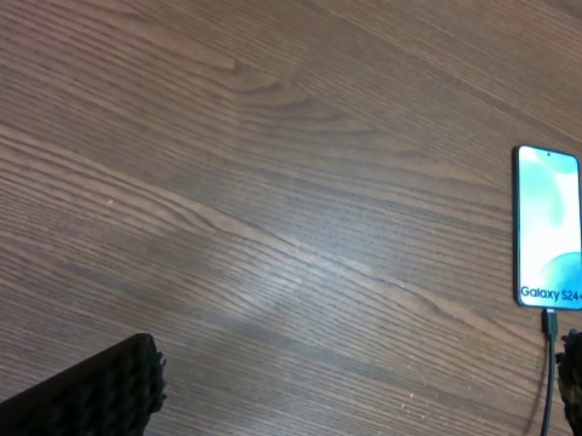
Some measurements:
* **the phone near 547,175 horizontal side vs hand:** right
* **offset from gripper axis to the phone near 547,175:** right 7.7 inches, down 2.4 inches
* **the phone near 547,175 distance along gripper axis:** 11.8 inches
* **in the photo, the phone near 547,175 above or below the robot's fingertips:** above
